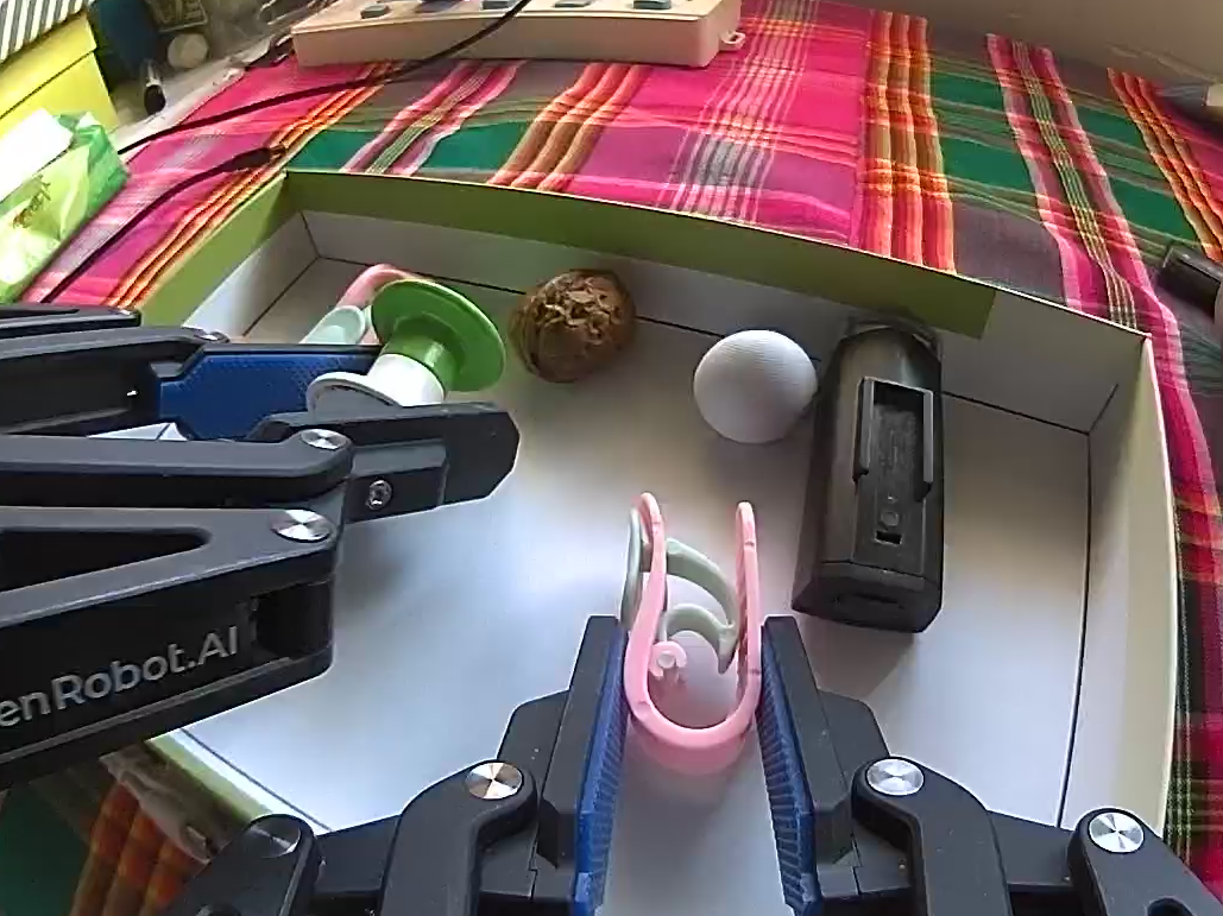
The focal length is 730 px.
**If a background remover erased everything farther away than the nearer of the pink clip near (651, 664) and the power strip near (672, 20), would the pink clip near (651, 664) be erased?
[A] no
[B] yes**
A

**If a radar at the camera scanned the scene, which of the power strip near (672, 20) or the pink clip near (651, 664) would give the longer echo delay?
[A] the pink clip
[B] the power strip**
B

